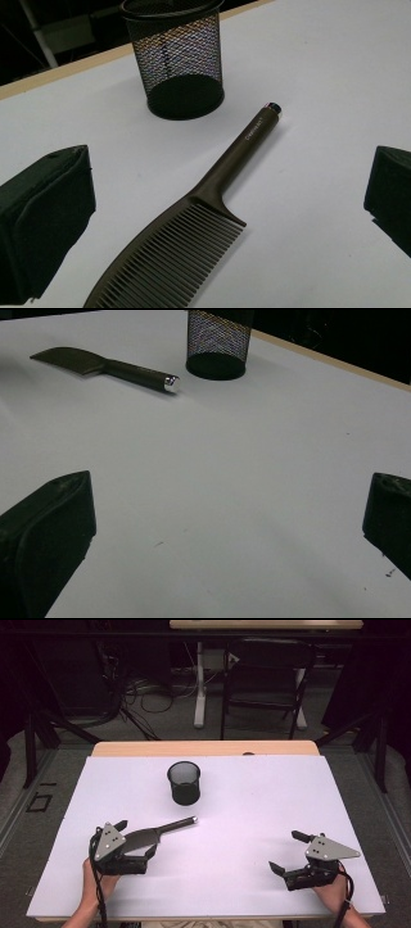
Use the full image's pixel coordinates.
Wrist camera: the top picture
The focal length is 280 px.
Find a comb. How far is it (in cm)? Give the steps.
Location: (195, 236)
Opposite edges: (176, 201), (229, 253)
Span in the image = sqrt((229 - 176)^2 + (253 - 201)^2) = 74 px
Physical span: about 4.7 cm
Distance from the camera = focal length * physical span / span in the image = 280 * 4.7 / 74 = 17.8 cm
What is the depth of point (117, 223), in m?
0.188
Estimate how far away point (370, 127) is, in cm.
24.2
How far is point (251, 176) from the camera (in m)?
0.211
